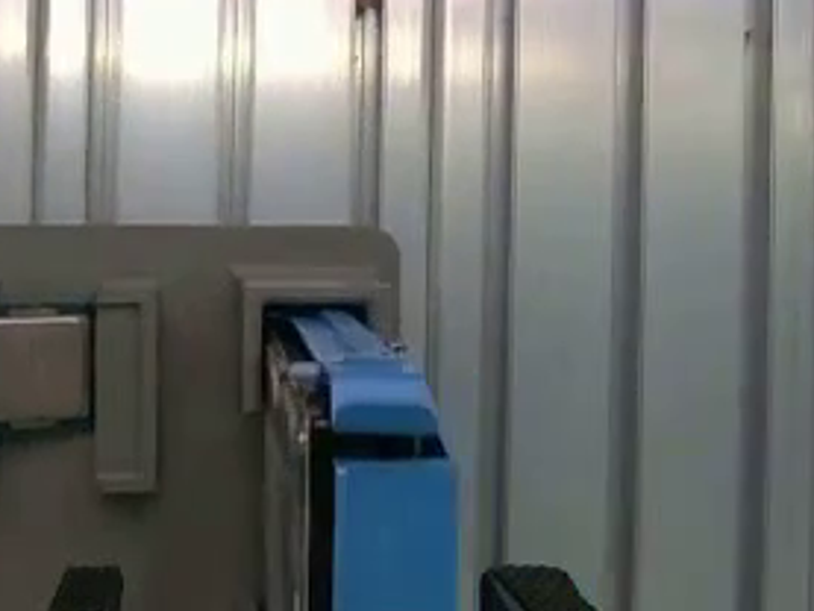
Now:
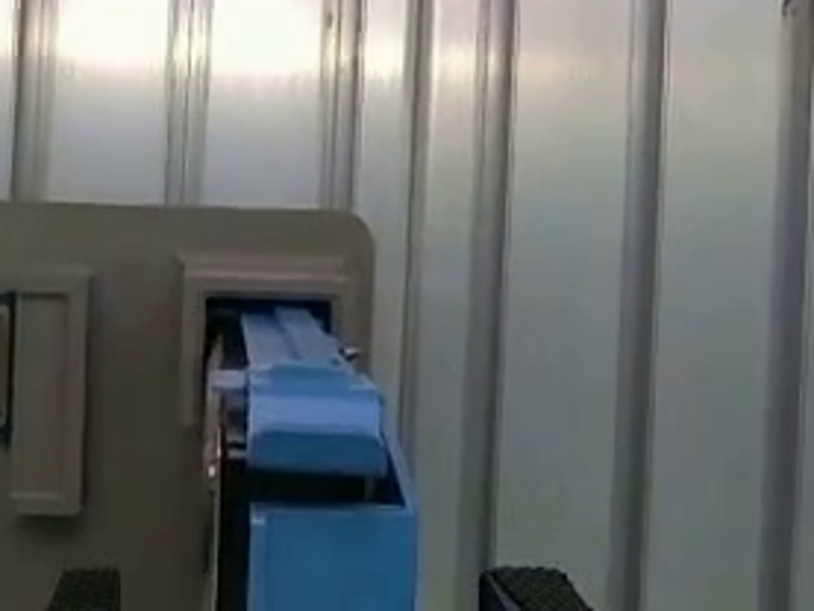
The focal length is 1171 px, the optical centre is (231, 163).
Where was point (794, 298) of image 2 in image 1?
[761, 289]
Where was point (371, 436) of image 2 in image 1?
[424, 406]
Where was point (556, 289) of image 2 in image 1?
[556, 287]
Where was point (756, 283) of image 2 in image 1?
[727, 278]
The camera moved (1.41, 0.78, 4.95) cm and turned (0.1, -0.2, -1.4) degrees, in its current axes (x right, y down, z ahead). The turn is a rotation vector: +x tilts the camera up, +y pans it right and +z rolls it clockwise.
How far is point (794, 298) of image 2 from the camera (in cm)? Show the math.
In image 1: (761, 289)
Lens distortion: small
Corrected for the turn = (761, 289) rotated by (-0.1, 0.2, 1.4) degrees = (763, 304)
Parallax in x = 763 - 794 = -31 px
Pixels from centre = 763 - 231 = 532 px
Depth = (focal length * move right - pixels from centre * move ahead) / parallax = (1171 * 1.41 - 532 * 4.95) / (-31) = (1651.11 - 2633.4) / (-31) = -982.29 / (-31) = 31.7 cm
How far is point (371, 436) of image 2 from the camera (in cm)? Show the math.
In image 1: (424, 406)
Lens distortion: small
Corrected for the turn = (424, 406) rotated by (-0.1, 0.2, 1.4) degrees = (422, 413)
Parallax in x = 422 - 371 = 51 px
Pixels from centre = 422 - 231 = 191 px
Depth = (focal length * move right - pixels from centre * move ahead) / parallax = (1171 * 1.41 - 191 * 4.95) / 51 = (1651.11 - 945.45) / 51 = 705.66 / 51 = 13.8 cm
